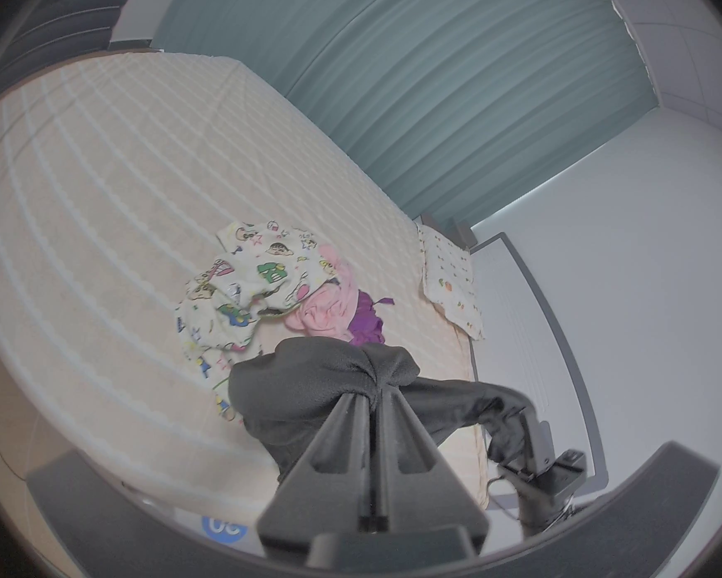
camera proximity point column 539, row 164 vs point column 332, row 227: Point column 332, row 227
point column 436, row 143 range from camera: 1236 mm
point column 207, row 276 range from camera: 297 mm
